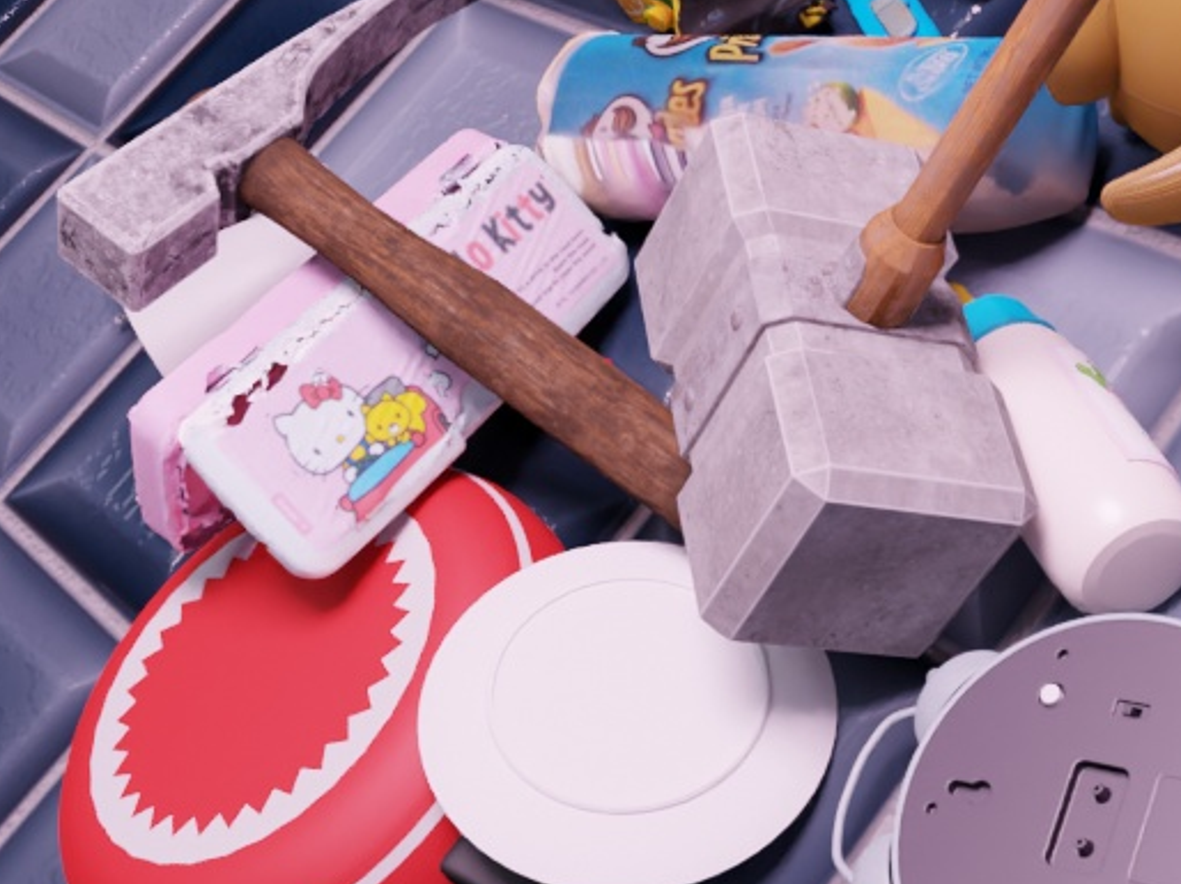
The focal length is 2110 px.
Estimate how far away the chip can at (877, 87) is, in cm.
81.6
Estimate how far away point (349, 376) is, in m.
0.750
